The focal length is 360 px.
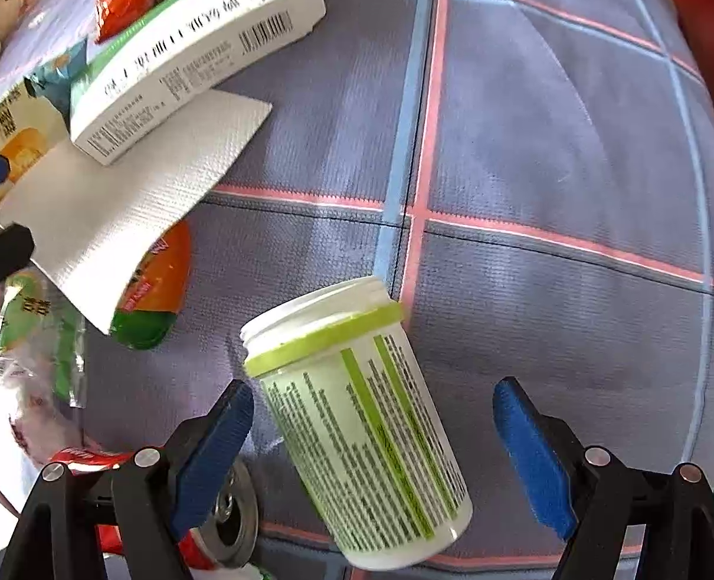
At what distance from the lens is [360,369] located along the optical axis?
0.308 ft

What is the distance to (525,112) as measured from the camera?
14.7cm

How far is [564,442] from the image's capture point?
76 millimetres

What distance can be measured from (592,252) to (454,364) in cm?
8.0

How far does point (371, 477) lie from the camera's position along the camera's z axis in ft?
0.297

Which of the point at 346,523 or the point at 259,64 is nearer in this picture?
the point at 346,523

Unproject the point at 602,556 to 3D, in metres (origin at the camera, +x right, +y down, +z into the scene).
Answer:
(0.044, 0.048, 0.040)

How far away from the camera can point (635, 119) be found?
139 mm

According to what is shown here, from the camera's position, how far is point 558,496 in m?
0.064

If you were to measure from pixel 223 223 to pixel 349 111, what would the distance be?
7.8cm

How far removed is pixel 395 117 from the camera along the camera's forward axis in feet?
0.506

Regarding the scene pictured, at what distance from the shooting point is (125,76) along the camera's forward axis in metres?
0.138

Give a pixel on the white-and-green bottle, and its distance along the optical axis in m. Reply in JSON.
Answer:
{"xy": [360, 429], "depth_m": 0.092}

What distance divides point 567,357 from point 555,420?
0.058m

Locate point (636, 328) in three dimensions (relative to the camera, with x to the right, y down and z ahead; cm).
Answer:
(12.7, 1.8, 12.8)

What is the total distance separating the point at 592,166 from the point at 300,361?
156 millimetres

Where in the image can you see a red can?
(213,517)

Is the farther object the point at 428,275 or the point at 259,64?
the point at 259,64
